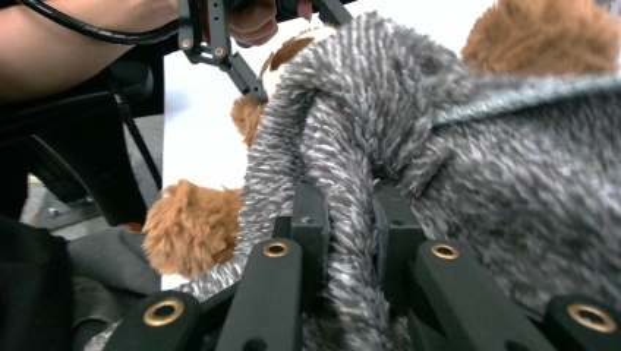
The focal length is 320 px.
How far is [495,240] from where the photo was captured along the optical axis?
0.094m

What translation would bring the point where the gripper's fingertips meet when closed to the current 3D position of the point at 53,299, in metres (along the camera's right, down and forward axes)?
(-0.210, 0.091, 0.135)

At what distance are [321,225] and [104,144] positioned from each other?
18.38 inches

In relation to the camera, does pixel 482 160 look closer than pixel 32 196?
Yes

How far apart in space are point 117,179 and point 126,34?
0.837 ft

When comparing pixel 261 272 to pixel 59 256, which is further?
pixel 59 256

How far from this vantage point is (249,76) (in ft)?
0.694

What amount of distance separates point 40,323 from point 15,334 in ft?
0.049

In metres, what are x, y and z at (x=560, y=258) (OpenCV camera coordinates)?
(0.068, 0.022, 0.086)

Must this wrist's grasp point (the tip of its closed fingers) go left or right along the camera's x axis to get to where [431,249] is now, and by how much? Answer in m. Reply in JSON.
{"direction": "right", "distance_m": 0.018}

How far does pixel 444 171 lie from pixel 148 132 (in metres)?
1.708

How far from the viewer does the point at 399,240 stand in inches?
2.94

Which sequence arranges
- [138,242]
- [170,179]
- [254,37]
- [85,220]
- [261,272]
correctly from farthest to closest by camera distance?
1. [85,220]
2. [138,242]
3. [170,179]
4. [254,37]
5. [261,272]

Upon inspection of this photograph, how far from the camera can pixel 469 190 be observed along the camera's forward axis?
9.3 cm

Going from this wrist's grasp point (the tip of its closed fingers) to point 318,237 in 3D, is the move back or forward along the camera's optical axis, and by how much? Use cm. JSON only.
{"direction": "back", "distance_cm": 3.8}

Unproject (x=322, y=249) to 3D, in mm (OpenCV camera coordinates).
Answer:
(3, 17, 74)

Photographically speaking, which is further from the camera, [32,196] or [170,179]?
[32,196]

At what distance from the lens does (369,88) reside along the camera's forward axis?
0.097 metres

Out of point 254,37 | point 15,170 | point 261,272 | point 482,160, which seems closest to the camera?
point 261,272

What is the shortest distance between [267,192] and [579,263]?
8.9 cm

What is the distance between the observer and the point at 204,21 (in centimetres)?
23.7

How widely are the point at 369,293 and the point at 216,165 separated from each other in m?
0.252

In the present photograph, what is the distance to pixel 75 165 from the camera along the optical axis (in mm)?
441

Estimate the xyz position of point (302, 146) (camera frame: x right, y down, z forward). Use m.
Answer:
(-0.002, -0.009, 0.101)

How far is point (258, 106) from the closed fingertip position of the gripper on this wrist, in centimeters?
12.0

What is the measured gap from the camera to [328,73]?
98mm

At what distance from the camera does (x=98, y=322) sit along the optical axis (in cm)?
26.7
